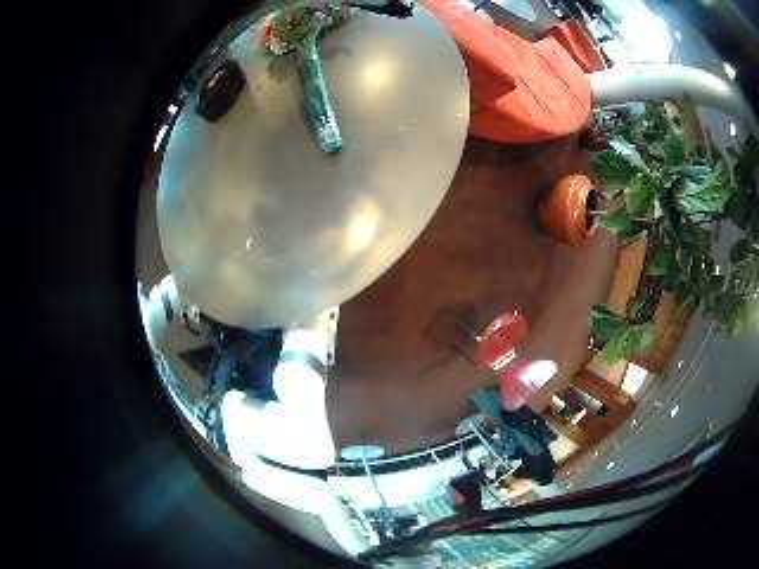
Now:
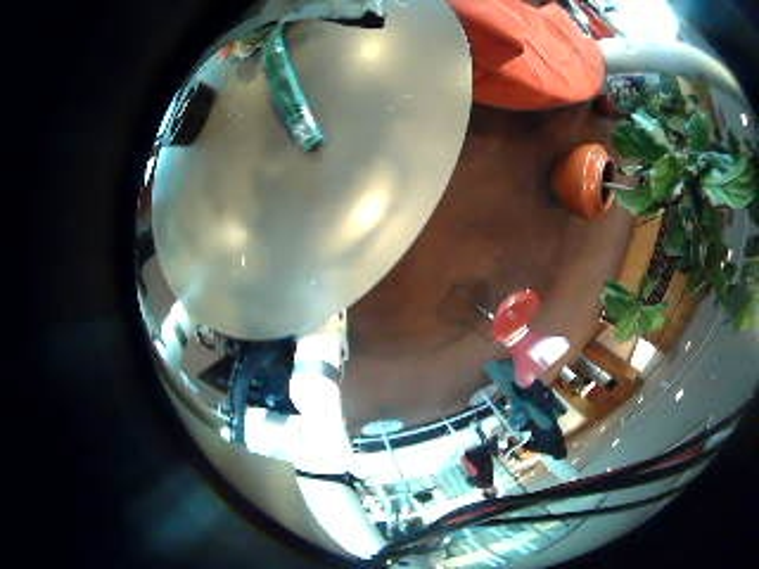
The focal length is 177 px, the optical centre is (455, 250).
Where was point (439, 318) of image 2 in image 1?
[426, 341]
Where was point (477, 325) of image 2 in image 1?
[464, 349]
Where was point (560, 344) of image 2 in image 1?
[550, 368]
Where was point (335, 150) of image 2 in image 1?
[352, 156]
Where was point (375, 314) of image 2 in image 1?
[360, 333]
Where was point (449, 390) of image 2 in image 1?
[434, 416]
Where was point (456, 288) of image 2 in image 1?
[444, 310]
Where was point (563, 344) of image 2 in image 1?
[552, 368]
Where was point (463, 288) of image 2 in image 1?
[451, 311]
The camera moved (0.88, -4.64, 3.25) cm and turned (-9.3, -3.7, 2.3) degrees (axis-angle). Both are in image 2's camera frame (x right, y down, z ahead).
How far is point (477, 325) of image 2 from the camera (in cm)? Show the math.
Same point in image 1: (464, 349)
Lens distortion: too large to triangulate
Depth: about 164.1 cm
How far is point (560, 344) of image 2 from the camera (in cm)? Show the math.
Same point in image 1: (550, 368)
Lens distortion: too large to triangulate
Depth: about 112.0 cm
